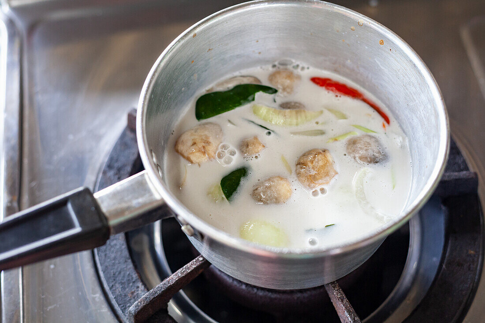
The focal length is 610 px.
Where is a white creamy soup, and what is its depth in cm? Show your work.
Position in the image: (291, 160)
Edge pixels: (169, 149), (409, 172)
Size in pixels = √((409 − 169)² + (172 − 149)²) = 241 px
Physical size ≈ 13.7 cm
Distance from the camera = focal length × physical size / size in pixels = 610 × 13.7 / 241 = 34.7 cm
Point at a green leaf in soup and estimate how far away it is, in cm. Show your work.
Position in the image: (228, 99)
Edge pixels: (195, 110), (277, 90)
Size in pixels = √((277 − 195)² + (110 − 90)²) = 84 px
Physical size ≈ 5.2 cm
Distance from the camera = focal length × physical size / size in pixels = 610 × 5.2 / 84 = 37.8 cm
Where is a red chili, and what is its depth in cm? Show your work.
Position in the image: (348, 93)
Edge pixels: (312, 77), (389, 121)
Size in pixels = √((389 − 312)² + (121 − 77)²) = 89 px
Physical size ≈ 5.6 cm
Distance from the camera = focal length × physical size / size in pixels = 610 × 5.6 / 89 = 38.4 cm
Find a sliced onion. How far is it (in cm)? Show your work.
Position in the image: (363, 197)
Edge pixels: (355, 172), (382, 222)
Size in pixels = √((382 − 355)² + (222 − 172)²) = 57 px
Physical size ≈ 3.1 cm
Distance from the camera = focal length × physical size / size in pixels = 610 × 3.1 / 57 = 33.2 cm
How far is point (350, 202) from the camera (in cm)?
33.4
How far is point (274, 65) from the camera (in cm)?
39.8
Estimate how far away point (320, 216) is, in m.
0.330
